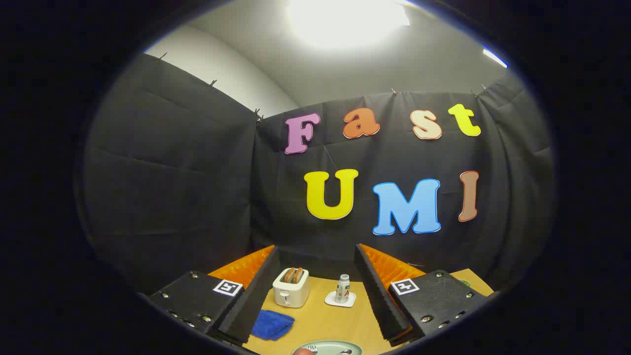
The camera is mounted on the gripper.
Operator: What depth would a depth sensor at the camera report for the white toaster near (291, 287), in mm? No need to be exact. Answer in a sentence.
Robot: That's 462 mm.
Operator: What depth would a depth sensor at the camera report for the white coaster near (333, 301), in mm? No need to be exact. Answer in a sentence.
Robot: That's 516 mm.
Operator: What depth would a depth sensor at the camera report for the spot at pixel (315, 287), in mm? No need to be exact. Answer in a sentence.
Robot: That's 648 mm.
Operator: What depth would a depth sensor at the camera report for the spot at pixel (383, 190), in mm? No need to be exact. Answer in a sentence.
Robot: That's 754 mm.
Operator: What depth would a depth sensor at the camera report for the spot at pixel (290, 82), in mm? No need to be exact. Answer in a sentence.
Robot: That's 2048 mm.
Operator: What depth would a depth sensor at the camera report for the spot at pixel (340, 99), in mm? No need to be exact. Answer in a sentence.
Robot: That's 920 mm.
